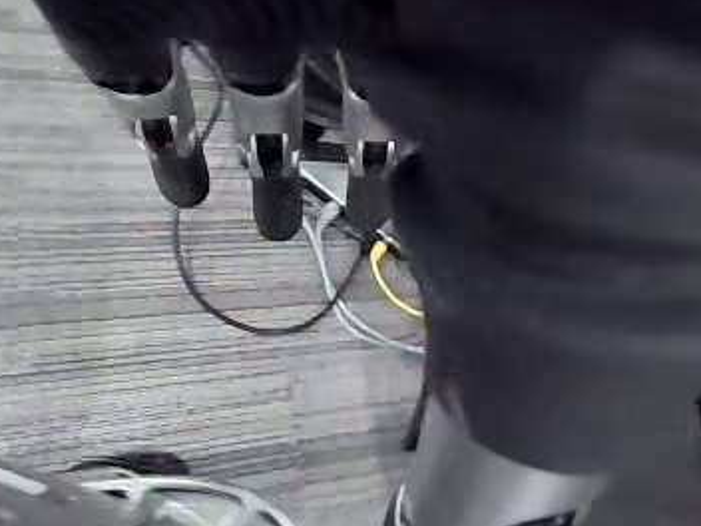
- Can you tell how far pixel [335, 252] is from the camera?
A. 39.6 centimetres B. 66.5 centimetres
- B. 66.5 centimetres
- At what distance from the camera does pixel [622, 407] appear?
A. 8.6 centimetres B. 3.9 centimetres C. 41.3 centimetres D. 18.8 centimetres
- A. 8.6 centimetres
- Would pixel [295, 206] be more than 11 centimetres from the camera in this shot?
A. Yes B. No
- A. Yes
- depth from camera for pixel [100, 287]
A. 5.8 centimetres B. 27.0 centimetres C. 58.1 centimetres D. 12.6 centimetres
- C. 58.1 centimetres
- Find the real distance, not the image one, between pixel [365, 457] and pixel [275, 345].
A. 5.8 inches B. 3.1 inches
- A. 5.8 inches
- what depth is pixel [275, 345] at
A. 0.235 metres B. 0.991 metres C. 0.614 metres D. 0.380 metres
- C. 0.614 metres
